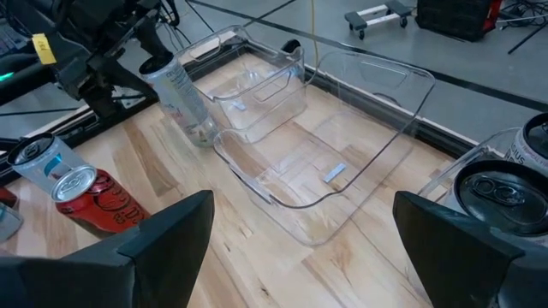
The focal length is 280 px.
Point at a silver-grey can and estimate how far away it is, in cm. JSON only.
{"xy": [163, 71], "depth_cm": 39.2}
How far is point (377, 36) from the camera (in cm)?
236.8
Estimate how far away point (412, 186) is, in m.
0.36
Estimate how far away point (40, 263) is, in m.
0.04
